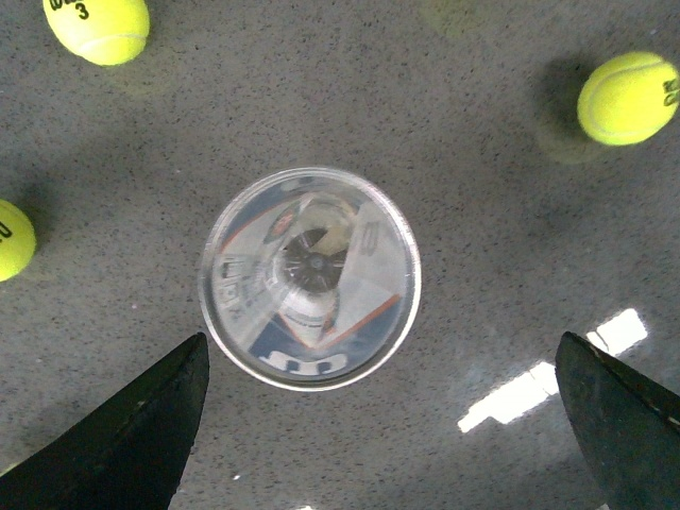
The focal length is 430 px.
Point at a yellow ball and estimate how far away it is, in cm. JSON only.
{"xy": [629, 98], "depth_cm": 30.3}
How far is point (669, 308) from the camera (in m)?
0.37
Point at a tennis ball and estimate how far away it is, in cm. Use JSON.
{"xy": [17, 236], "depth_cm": 30.6}
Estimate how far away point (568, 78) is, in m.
0.36
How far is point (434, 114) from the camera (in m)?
0.36
